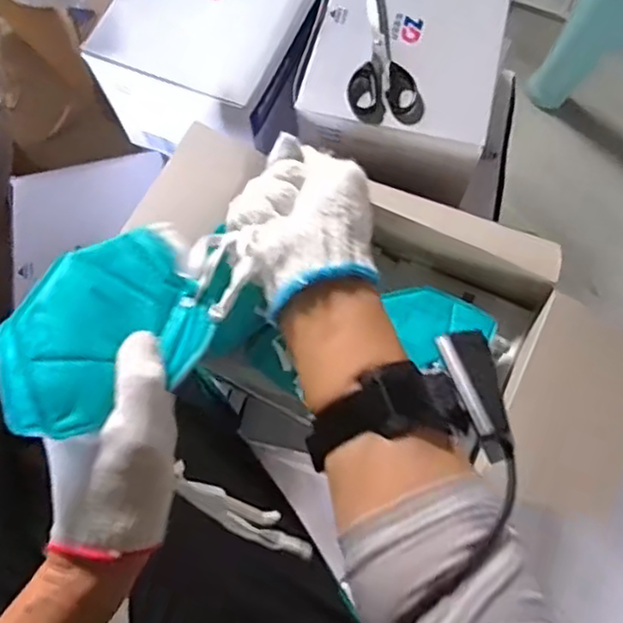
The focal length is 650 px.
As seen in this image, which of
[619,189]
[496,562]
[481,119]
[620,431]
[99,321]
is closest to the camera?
[496,562]

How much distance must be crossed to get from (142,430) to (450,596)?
165mm

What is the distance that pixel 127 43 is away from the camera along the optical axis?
2.076ft

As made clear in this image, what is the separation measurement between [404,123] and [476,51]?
11.3 centimetres

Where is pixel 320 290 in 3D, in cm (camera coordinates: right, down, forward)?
(0.5, -1.4, 37.3)

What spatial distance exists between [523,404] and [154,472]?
14.11 inches

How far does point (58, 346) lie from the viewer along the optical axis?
34.5cm

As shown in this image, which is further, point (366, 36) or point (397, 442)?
point (366, 36)

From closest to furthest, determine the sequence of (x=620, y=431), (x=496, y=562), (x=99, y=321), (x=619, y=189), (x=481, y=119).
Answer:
(x=496, y=562), (x=99, y=321), (x=620, y=431), (x=481, y=119), (x=619, y=189)

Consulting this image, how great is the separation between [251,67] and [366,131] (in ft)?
0.449

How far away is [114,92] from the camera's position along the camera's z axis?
70.2 cm

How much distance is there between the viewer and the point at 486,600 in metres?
0.296

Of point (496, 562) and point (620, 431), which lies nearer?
point (496, 562)

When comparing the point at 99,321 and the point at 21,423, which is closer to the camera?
the point at 21,423

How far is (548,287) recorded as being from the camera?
0.568 meters

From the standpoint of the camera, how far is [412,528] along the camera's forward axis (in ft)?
1.034

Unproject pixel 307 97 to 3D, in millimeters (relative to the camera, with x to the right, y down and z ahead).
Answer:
(-3, -216, 628)

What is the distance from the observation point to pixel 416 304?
0.591 meters

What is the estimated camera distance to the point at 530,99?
125.6cm

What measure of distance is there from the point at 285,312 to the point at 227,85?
0.344 meters

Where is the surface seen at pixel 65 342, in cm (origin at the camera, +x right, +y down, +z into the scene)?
(-13.0, 1.5, 34.8)

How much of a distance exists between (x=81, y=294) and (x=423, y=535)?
0.727ft

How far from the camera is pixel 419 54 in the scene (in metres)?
0.650
